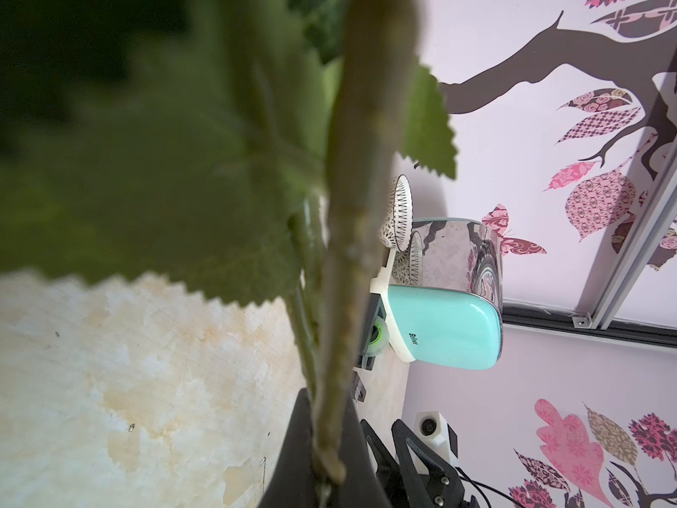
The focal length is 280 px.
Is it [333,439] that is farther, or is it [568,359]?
[568,359]

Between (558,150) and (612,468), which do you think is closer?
(558,150)

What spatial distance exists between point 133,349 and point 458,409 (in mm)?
824

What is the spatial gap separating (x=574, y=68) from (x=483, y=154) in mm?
162

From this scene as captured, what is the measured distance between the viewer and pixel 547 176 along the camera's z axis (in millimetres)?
551

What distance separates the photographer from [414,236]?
52.3cm

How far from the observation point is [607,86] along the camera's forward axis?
421 millimetres

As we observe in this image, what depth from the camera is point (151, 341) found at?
0.537 feet

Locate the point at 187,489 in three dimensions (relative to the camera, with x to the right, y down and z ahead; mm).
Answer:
(-104, 151, 192)

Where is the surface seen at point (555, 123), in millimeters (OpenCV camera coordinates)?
(345, -196, 477)

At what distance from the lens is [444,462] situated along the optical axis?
29.9 cm

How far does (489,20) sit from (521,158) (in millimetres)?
232

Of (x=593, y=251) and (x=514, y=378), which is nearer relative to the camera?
(x=593, y=251)

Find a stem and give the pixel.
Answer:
(348, 264)

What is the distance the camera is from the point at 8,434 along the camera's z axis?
112 millimetres

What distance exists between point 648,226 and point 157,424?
0.73m

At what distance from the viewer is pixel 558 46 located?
399 millimetres

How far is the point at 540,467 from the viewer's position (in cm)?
67.2
